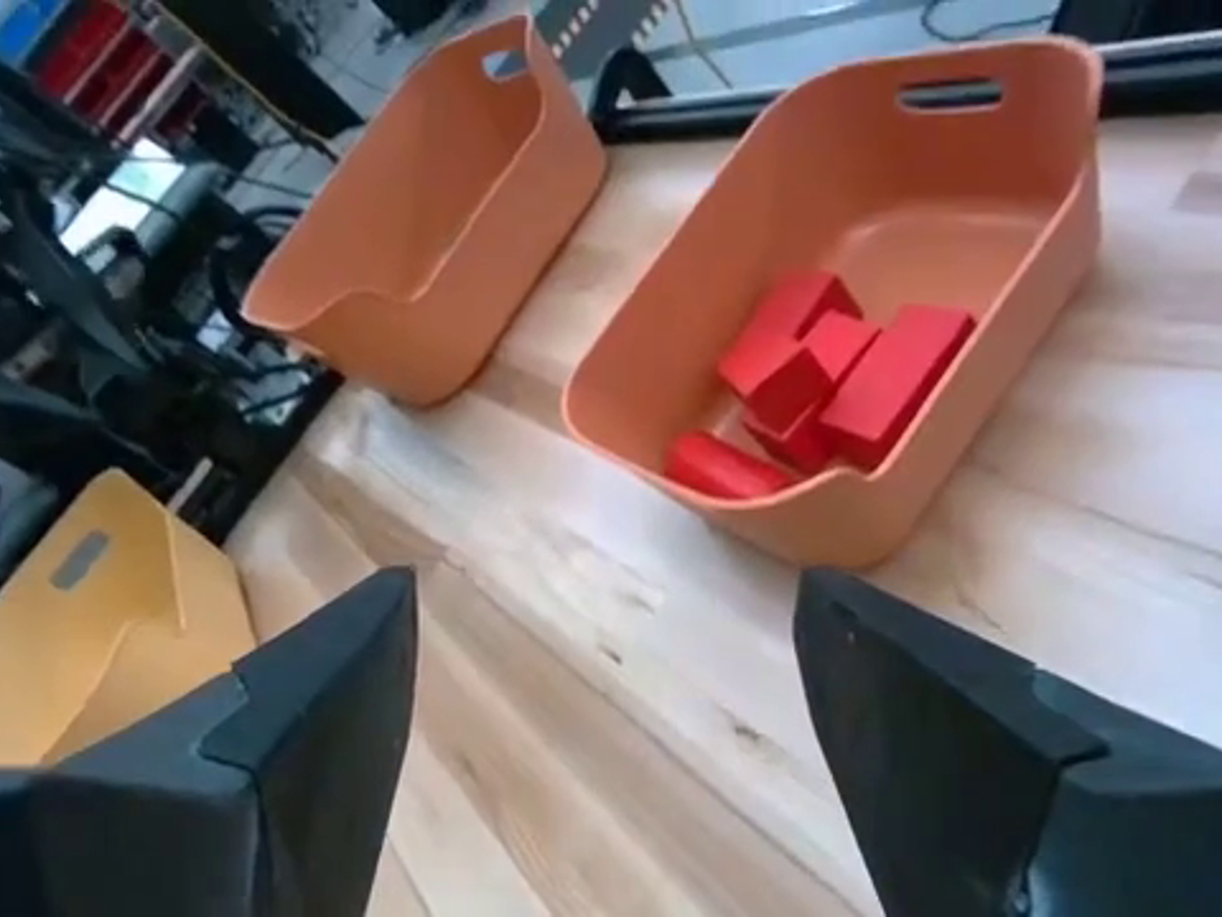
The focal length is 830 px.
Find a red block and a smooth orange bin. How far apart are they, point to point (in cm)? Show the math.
Red block: pixel (894, 378), depth ≈ 31.2 cm
Smooth orange bin: pixel (933, 202), depth ≈ 38.0 cm
Difference across the image ≈ 10.2 cm
Depth difference = 38.0 - 31.2 = 6.8 cm
Total distance = √(difference across the image² + depth difference²) = √(10.2² + 6.8²) = 12.3 cm
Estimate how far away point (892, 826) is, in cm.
8.2
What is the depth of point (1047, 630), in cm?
26.0
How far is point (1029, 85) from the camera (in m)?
0.299
